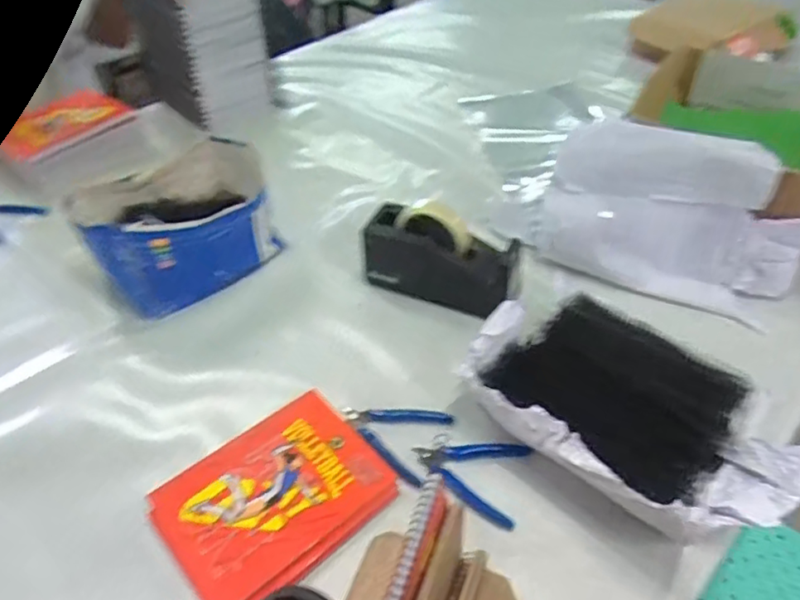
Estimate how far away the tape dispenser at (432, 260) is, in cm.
77.4
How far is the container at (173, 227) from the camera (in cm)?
79.9
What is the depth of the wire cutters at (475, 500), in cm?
60.4
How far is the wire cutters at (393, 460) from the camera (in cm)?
64.7
